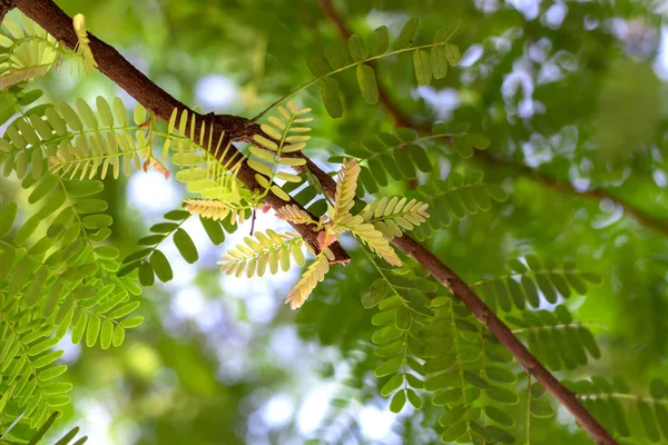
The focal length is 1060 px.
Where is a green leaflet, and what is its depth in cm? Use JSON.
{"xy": [367, 83], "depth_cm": 45.5}
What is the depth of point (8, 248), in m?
0.437
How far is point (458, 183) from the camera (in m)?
0.543
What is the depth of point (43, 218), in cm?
44.0
